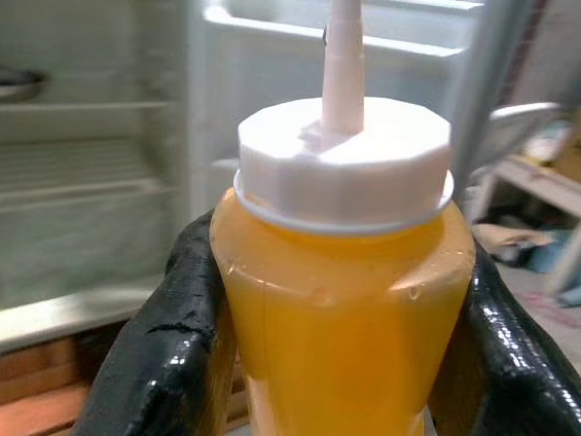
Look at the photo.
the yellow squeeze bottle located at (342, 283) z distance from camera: 58 millimetres.
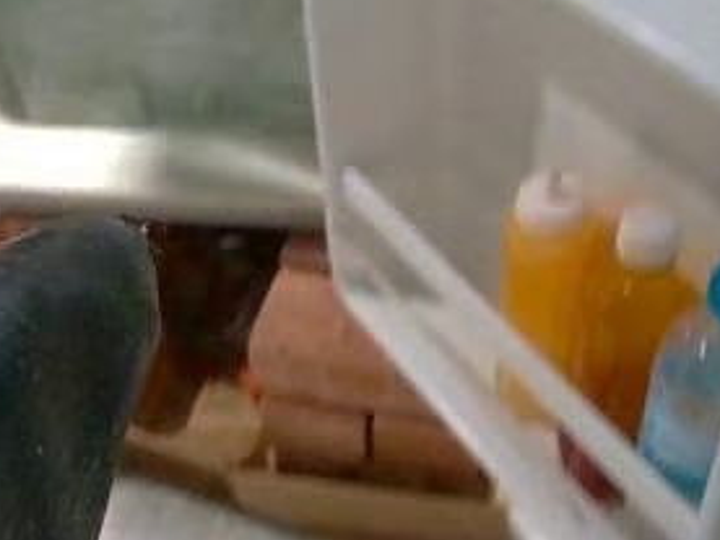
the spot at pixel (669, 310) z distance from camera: 515 millimetres.
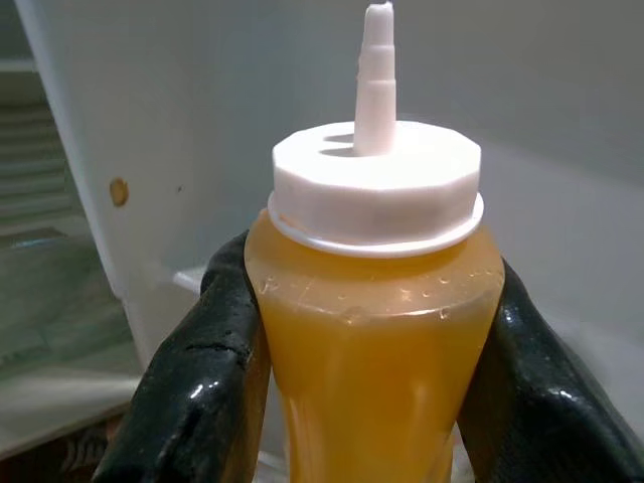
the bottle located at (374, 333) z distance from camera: 56 millimetres.
